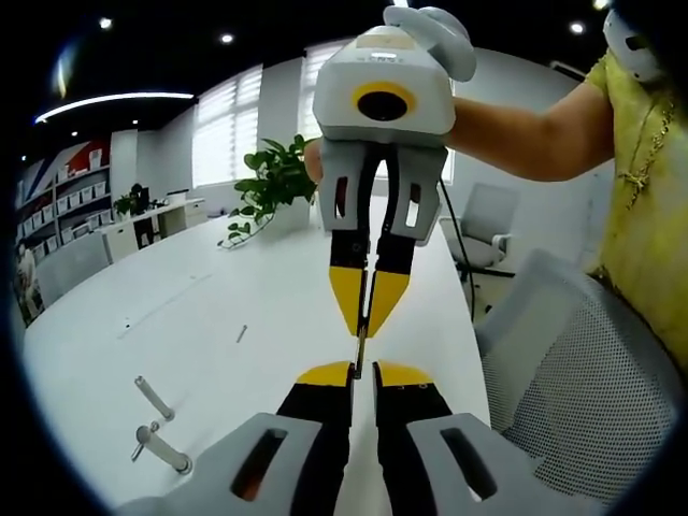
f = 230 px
> What's the distance from my viewpoint to point (341, 182)?
135 millimetres
> Which has the larger distance to the camera, point (383, 343) or point (199, 203)?
point (199, 203)
> What is the distance between the camera and point (455, 180)?
2014 millimetres
> depth check: point (424, 75) vs point (299, 94), which is farther
point (299, 94)
> From the camera, how far is point (228, 371)?
226 millimetres
> how far point (424, 75) from point (383, 343)
295 millimetres
